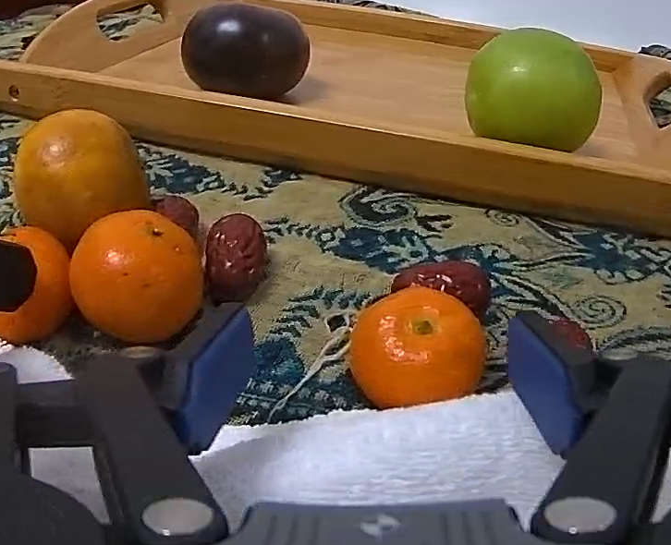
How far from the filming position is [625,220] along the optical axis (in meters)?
0.265

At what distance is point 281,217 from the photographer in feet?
0.879

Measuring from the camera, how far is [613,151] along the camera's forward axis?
325 millimetres

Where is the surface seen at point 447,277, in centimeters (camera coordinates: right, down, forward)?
(3.4, 0.2, 21.2)

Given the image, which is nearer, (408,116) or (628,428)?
(628,428)

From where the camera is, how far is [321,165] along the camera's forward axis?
0.293m

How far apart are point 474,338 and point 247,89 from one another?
0.196m

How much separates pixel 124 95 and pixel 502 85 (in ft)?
0.558

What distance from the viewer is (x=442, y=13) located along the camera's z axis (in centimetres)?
78.3

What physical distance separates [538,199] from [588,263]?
3.7 centimetres

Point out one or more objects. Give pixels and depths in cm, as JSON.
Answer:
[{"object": "dark purple fruit", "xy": [245, 52], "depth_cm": 31.8}, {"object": "wooden tray", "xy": [391, 156], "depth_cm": 27.9}, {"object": "green apple", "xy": [534, 89], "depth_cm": 26.7}, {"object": "white towel", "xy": [391, 452], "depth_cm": 14.8}, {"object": "lone tangerine", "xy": [416, 347], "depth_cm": 17.9}]

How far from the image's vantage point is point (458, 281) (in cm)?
21.1

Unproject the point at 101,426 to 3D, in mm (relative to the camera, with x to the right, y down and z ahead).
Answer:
(-28, 19, 79)

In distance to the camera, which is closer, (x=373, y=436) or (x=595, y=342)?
(x=373, y=436)

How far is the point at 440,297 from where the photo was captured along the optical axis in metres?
0.191

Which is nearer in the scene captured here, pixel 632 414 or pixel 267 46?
pixel 632 414

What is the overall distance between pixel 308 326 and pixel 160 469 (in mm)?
148

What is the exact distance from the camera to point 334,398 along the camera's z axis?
195 millimetres
